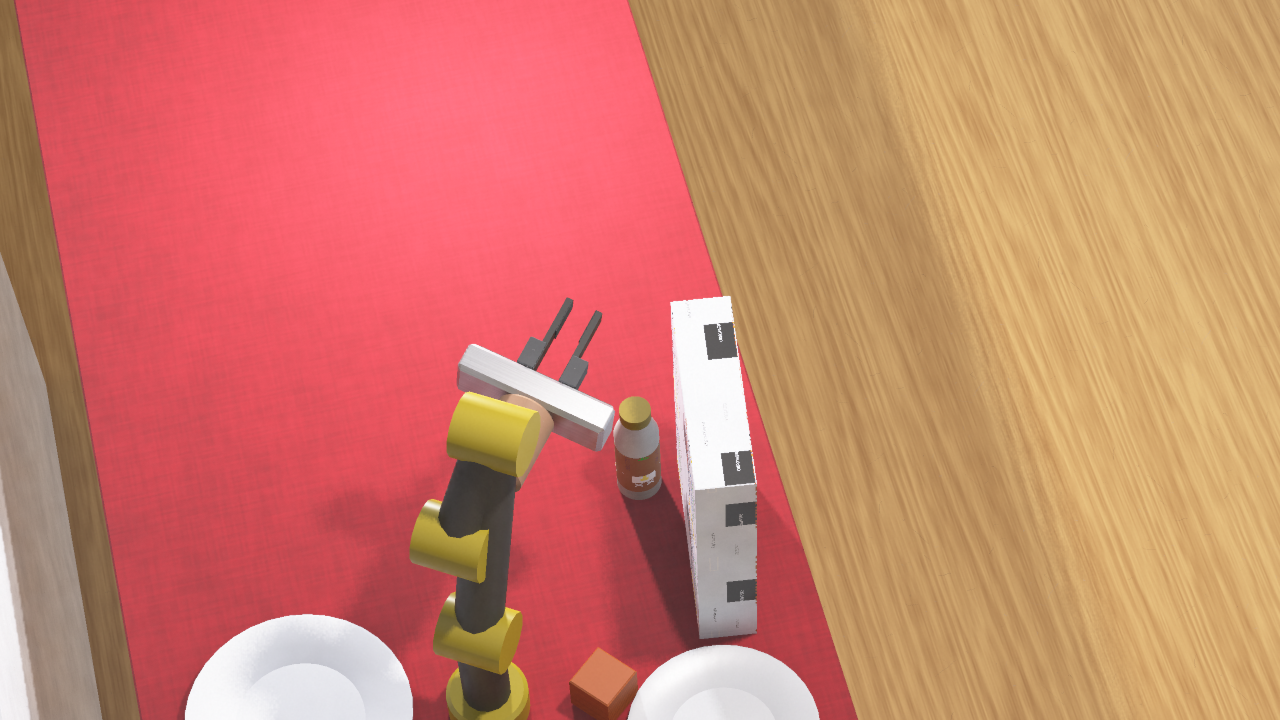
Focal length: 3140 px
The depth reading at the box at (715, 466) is 9.0 feet.
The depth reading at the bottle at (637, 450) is 9.7 feet.
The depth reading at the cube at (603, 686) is 9.4 feet.
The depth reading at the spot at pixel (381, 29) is 11.0 feet.
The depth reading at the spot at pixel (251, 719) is 9.5 feet.
